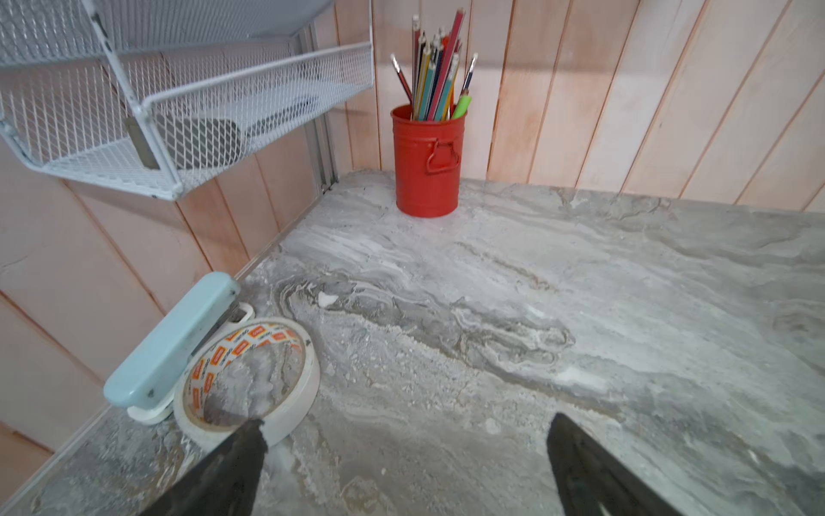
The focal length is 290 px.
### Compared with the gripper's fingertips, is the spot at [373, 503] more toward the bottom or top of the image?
bottom

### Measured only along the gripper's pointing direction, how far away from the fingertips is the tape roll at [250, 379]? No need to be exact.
4 in

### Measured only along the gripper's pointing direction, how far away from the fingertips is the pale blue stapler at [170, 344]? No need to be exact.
4 in

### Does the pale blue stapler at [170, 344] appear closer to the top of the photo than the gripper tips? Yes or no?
yes

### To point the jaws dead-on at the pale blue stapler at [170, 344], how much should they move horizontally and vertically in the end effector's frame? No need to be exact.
left by 7 in; down by 2 in

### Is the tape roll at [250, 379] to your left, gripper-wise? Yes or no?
yes

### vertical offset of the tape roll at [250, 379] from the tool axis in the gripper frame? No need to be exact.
down by 3 in

